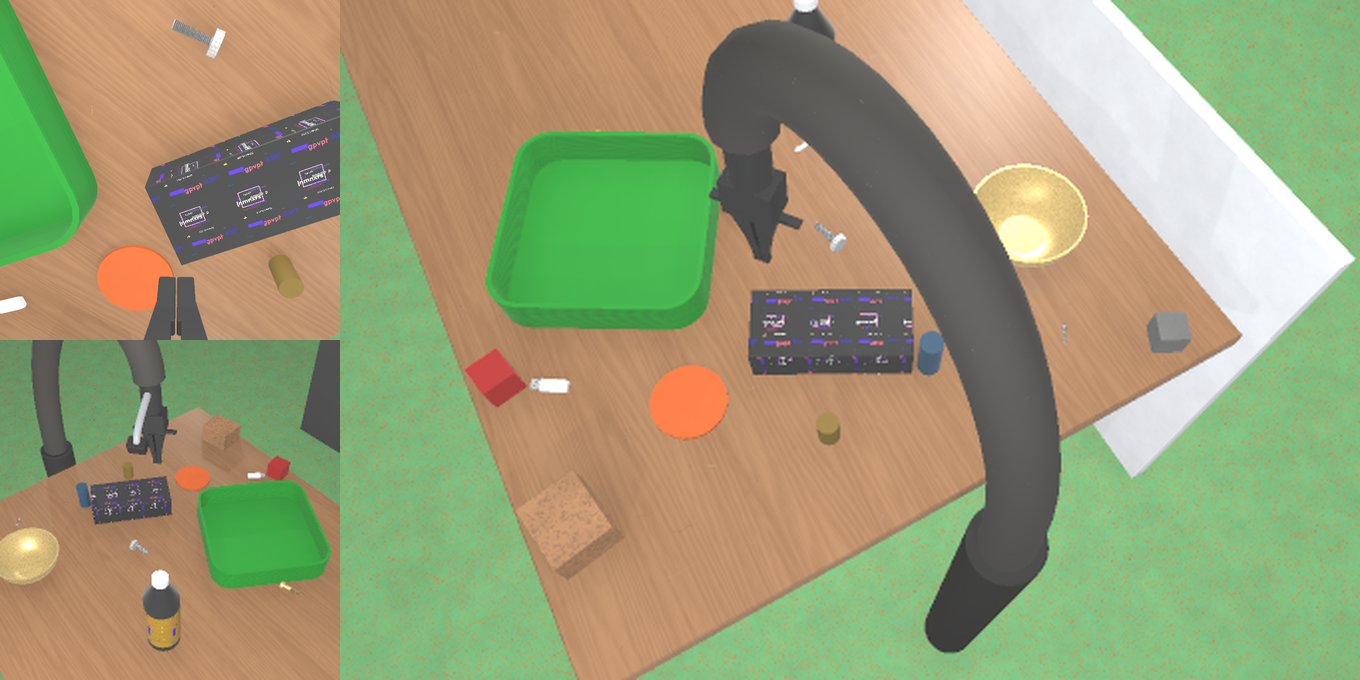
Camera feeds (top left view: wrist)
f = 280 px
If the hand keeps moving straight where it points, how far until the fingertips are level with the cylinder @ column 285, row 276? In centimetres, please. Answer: 12.2 centimetres
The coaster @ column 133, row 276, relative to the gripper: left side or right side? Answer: Left
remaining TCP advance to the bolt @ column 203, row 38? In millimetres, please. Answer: 141 millimetres
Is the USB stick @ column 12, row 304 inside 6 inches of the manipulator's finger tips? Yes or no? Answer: No
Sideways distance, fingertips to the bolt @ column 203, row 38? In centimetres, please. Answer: 2.3 centimetres to the right
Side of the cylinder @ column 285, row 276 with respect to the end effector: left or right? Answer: Right
